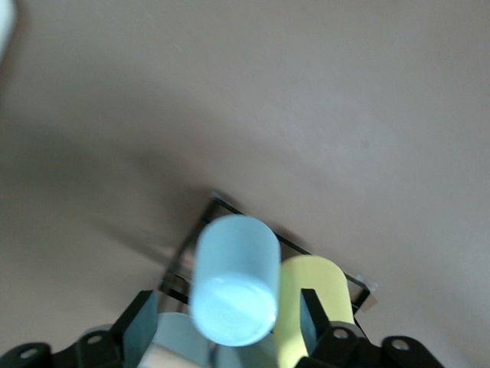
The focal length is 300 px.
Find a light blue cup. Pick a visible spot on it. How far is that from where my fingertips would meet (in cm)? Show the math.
Where the fingertips would meet: at (228, 299), depth: about 16.4 cm
Light blue cup: at (233, 280), depth: about 19.3 cm
Forward = object depth - fingertip depth = 19.3 - 16.4 = 2.9 cm
Right of the fingertips: about 0.2 cm
Down from the fingertips: about -0.1 cm
Total distance = sqrt(forward^2 + right^2 + down^2) = sqrt(2.9^2 + 0.2^2 + (-0.1)^2) = 2.9 cm
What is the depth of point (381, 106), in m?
0.322
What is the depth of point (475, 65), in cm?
31.6
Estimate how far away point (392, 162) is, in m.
0.337
